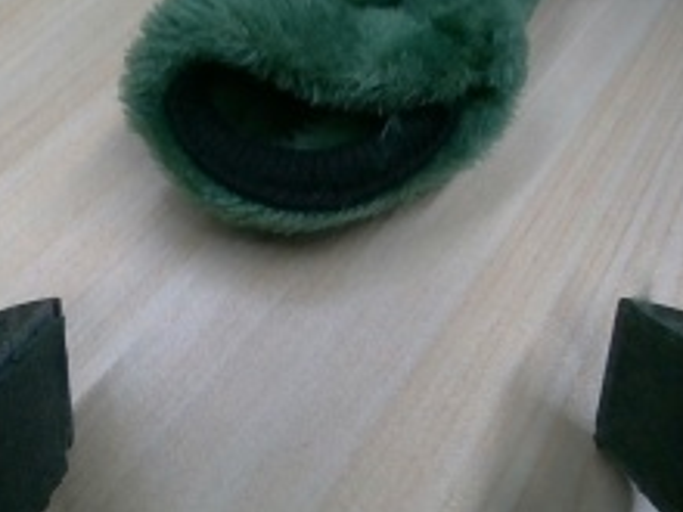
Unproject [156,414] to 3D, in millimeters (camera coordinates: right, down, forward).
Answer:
(-29, 25, 101)

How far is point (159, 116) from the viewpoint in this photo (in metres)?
0.104

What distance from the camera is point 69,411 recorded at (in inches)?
3.69

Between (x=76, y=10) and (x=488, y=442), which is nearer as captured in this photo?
(x=488, y=442)

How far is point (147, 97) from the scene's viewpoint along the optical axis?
10.3cm

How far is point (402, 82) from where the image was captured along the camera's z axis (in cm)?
10.6

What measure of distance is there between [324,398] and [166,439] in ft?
0.083

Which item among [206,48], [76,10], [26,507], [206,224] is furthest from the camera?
[76,10]

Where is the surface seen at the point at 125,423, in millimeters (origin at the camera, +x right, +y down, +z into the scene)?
(-33, 26, 100)

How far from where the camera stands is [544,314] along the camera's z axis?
0.116 m

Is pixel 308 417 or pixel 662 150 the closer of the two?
pixel 308 417

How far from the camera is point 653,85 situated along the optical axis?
5.75 inches

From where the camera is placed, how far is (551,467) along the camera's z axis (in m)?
0.103

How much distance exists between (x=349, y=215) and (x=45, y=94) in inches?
2.73

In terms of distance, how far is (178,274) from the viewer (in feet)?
0.374

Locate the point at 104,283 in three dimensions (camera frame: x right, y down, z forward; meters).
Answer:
(-0.041, 0.005, 0.112)

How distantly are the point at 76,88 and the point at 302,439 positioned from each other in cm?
8.5

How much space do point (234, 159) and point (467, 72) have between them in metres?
0.039

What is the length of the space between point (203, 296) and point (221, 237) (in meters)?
0.012

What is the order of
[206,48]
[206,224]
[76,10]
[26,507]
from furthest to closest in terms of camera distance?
1. [76,10]
2. [206,224]
3. [206,48]
4. [26,507]

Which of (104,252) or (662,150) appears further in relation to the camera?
(662,150)

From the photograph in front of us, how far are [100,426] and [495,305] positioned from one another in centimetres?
6.7

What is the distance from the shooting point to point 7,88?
0.435 ft
